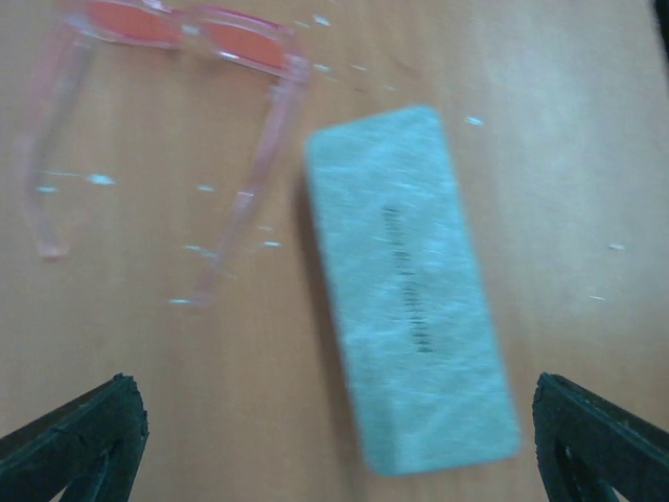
- Is the spot at pixel <270, 242> in front of the spot at pixel <471, 326>, as seen from the camera? Yes or no?
- no
- How far off is the spot at pixel <248, 421> from whoever took this picture?
- That's 22cm.
- What distance is the spot at pixel <539, 354> from the camera at?
- About 20cm.
- Find the distance between the spot at pixel <433, 261> and the camera.
- That's 18cm.
- How far is the spot at pixel <21, 132> from me, looking through this camera?
- It's roughly 27cm from the lens.
- What's the z-distance of the spot at pixel <146, 323> from the camera?
- About 24cm.
- Could you tell me how far apart the spot at pixel <471, 326> and the spot at pixel <539, 354> really are?
- About 5cm, straight-line.
